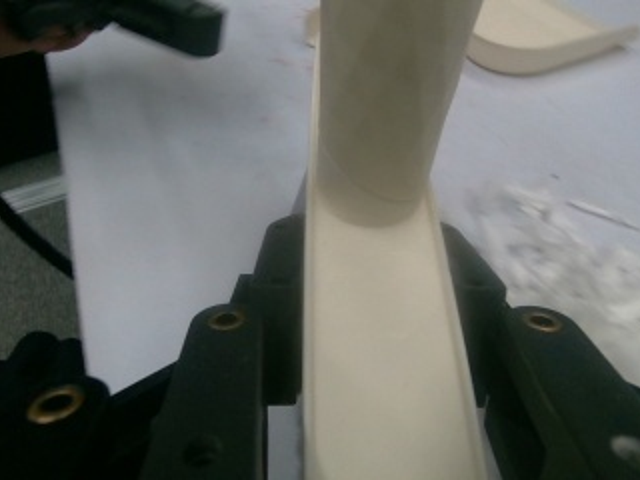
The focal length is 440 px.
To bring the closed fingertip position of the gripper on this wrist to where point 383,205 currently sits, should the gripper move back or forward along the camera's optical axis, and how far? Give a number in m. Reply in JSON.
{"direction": "back", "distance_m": 0.019}

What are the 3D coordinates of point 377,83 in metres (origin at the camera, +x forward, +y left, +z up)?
(0.074, -0.010, 0.027)

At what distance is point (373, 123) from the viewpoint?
8.0 centimetres

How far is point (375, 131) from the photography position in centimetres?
8.1

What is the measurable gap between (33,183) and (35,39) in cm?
127.4

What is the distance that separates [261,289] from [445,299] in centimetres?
3.4

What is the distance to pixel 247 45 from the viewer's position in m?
0.297

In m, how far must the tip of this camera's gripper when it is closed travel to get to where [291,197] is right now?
0.105

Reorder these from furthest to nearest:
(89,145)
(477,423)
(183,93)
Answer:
1. (183,93)
2. (89,145)
3. (477,423)

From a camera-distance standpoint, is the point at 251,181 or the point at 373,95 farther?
the point at 251,181

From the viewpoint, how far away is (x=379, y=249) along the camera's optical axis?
88 mm

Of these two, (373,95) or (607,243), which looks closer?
(373,95)

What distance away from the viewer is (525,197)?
0.660ft

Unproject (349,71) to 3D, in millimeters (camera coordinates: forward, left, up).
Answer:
(75, -5, 29)

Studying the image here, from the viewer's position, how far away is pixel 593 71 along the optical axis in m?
0.261

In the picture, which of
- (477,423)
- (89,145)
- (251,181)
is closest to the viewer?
(477,423)

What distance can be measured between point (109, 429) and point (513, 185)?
198mm

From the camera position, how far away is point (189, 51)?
16.8 cm

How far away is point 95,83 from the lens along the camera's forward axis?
277 mm

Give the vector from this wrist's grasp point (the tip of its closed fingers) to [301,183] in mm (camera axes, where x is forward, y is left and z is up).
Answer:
(100, 19, 34)

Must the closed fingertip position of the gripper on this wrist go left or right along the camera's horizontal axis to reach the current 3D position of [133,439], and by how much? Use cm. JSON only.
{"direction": "left", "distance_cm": 3.7}

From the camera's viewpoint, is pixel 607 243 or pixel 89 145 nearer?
pixel 607 243

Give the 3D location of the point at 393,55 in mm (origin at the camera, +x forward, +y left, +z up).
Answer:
(69, -12, 30)

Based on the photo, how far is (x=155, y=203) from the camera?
21.2cm

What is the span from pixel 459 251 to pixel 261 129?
174 mm

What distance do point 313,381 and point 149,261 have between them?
14.3cm

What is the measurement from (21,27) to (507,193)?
0.679ft
